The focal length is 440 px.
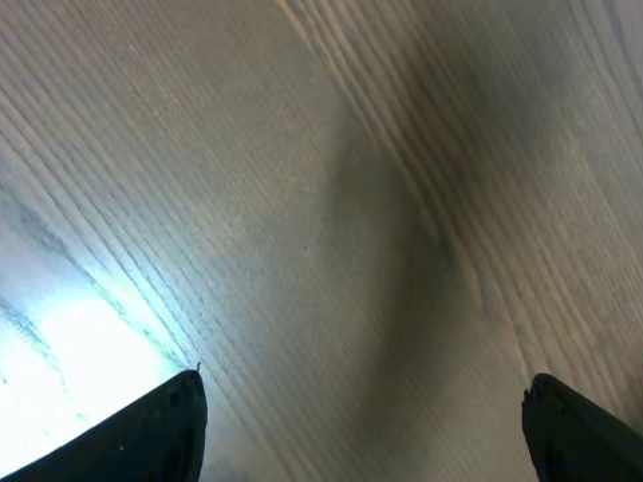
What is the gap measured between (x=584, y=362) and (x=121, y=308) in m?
0.346

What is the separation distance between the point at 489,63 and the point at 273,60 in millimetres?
158

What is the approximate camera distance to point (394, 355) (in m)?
0.306

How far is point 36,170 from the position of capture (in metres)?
0.264

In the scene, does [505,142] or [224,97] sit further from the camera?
[505,142]

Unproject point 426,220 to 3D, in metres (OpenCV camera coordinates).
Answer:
(0.076, -0.015, 0.306)

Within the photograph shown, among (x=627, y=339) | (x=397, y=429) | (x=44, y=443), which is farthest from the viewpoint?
(x=627, y=339)

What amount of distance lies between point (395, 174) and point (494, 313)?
0.130 meters

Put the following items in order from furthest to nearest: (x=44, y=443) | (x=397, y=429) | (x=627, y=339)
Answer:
(x=627, y=339)
(x=397, y=429)
(x=44, y=443)

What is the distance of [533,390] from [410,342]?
0.737ft

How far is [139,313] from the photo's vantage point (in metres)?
0.276

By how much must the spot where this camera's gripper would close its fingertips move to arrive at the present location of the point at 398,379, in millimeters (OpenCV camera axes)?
(47, 65, 212)

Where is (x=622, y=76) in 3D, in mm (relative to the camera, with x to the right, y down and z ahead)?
(247, -135, 332)

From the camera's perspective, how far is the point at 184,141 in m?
0.276

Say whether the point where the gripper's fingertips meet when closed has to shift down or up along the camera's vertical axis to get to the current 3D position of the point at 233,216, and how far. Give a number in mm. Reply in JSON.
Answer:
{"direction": "up", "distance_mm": 50}

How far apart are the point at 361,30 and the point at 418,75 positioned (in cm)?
5.0

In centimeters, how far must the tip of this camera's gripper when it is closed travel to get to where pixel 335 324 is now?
20.4

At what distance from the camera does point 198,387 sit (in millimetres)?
98

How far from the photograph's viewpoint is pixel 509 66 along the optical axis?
31.3 centimetres

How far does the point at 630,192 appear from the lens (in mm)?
337

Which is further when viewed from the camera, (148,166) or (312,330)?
(312,330)

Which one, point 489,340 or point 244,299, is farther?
point 489,340

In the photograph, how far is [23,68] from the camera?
261 millimetres

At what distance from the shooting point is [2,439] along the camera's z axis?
267 millimetres

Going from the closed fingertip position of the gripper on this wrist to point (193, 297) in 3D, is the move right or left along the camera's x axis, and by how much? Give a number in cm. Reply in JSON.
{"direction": "left", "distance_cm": 8.8}

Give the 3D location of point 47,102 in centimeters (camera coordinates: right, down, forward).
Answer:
(-15.5, -7.9, 26.3)

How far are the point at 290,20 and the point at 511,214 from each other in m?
0.208
